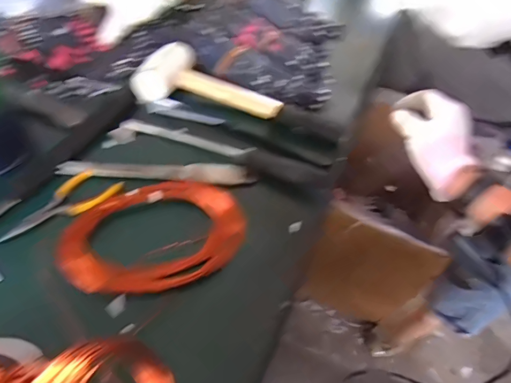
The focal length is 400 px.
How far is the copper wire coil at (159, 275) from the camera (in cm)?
40.7
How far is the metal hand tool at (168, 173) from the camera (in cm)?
45.2
